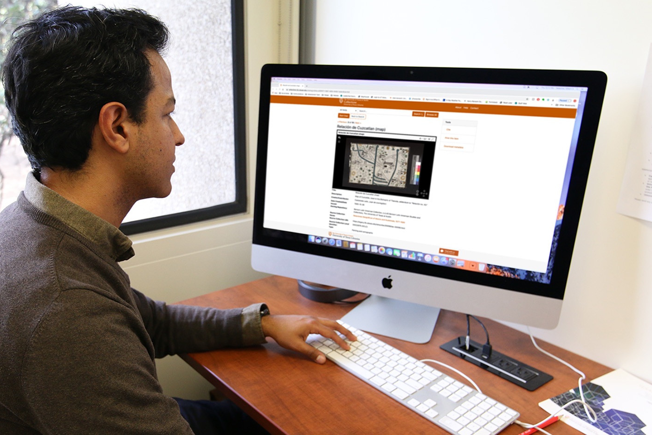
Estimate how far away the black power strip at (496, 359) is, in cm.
95.9
